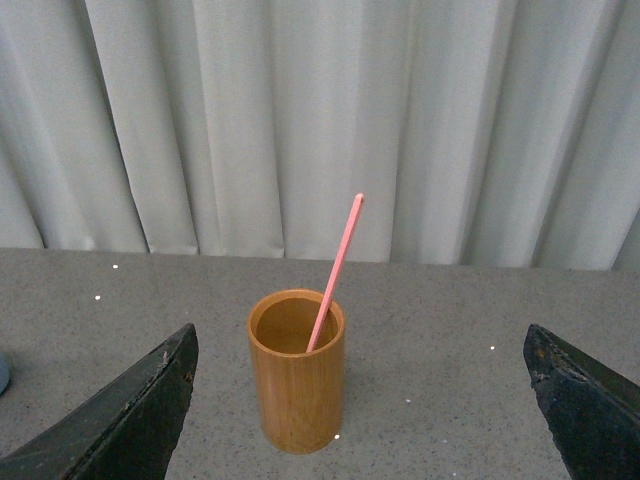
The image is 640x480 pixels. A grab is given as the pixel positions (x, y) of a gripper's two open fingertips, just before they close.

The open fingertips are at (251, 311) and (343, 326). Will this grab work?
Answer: No

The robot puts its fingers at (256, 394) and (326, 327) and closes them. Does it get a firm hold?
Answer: No

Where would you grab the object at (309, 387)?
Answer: [[243, 343], [348, 353]]

